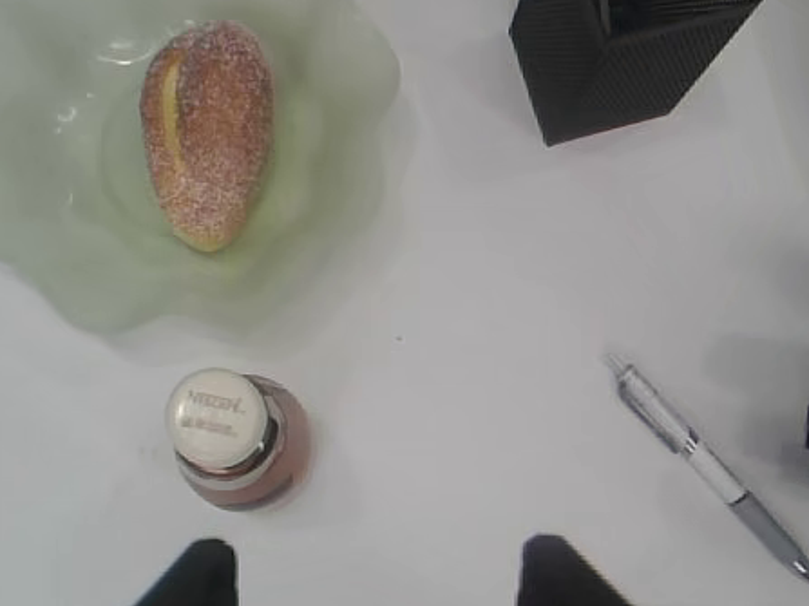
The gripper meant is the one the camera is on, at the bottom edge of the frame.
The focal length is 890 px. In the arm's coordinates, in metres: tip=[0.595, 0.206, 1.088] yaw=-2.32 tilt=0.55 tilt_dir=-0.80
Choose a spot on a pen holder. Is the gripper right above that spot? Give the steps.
Pen holder: at (618, 44)
Going straight down, the gripper lands at: (349, 546)
Offset right in the image ≈ 0.111 m
Offset up in the image ≈ 0.214 m
Image right, in the arm's axes = (cos(yaw), sin(yaw)) = (cos(-2.32), sin(-2.32)) = (-0.681, -0.732)
Image up, in the arm's axes = (-sin(yaw), cos(yaw)) = (0.732, -0.681)
Move = offset right × image right + offset up × image up = 0.111 × (-0.681, -0.732) + 0.214 × (0.732, -0.681) = (0.081, -0.227) m
Target = tip + move = (0.595, 0.206) + (0.081, -0.227) = (0.676, -0.021) m
Length of the move = √(0.081² + (-0.227)²) = 0.241 m
Lined up (within 0.02 m)? 0.241 ≥ 0.02, so no
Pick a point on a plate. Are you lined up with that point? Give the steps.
Plate: at (42, 69)
Going straight down, the gripper lands at: (349, 546)
Offset right in the image ≈ -0.160 m
Offset up in the image ≈ 0.239 m
Image right, in the arm's axes = (cos(yaw), sin(yaw)) = (cos(-2.32), sin(-2.32)) = (-0.681, -0.732)
Image up, in the arm's axes = (-sin(yaw), cos(yaw)) = (0.732, -0.681)
Move = offset right × image right + offset up × image up = -0.160 × (-0.681, -0.732) + 0.239 × (0.732, -0.681) = (0.284, -0.046) m
Target = tip + move = (0.595, 0.206) + (0.284, -0.046) = (0.879, 0.160) m
Length of the move = √(0.284² + (-0.046)²) = 0.288 m
Lined up (within 0.02 m)? 0.288 ≥ 0.02, so no
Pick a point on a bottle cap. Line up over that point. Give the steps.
Bottle cap: at (214, 413)
Going straight down, the gripper lands at: (349, 546)
Offset right in the image ≈ -0.045 m
Offset up in the image ≈ 0.046 m
Image right, in the arm's axes = (cos(yaw), sin(yaw)) = (cos(-2.32), sin(-2.32)) = (-0.681, -0.732)
Image up, in the arm's axes = (-sin(yaw), cos(yaw)) = (0.732, -0.681)
Move = offset right × image right + offset up × image up = -0.045 × (-0.681, -0.732) + 0.046 × (0.732, -0.681) = (0.064, 0.002) m
Target = tip + move = (0.595, 0.206) + (0.064, 0.002) = (0.659, 0.208) m
Length of the move = √(0.064² + 0.002²) = 0.064 m
Lined up already (within 0.02 m)? 0.064 ≥ 0.02, so no
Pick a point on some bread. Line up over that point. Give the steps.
Bread: at (207, 96)
Going straight down, the gripper lands at: (349, 546)
Offset right in the image ≈ -0.068 m
Offset up in the image ≈ 0.206 m
Image right, in the arm's axes = (cos(yaw), sin(yaw)) = (cos(-2.32), sin(-2.32)) = (-0.681, -0.732)
Image up, in the arm's axes = (-sin(yaw), cos(yaw)) = (0.732, -0.681)
Move = offset right × image right + offset up × image up = -0.068 × (-0.681, -0.732) + 0.206 × (0.732, -0.681) = (0.197, -0.091) m
Target = tip + move = (0.595, 0.206) + (0.197, -0.091) = (0.792, 0.115) m
Length of the move = √(0.197² + (-0.091)²) = 0.217 m
Lined up already (within 0.02 m)? 0.217 ≥ 0.02, so no
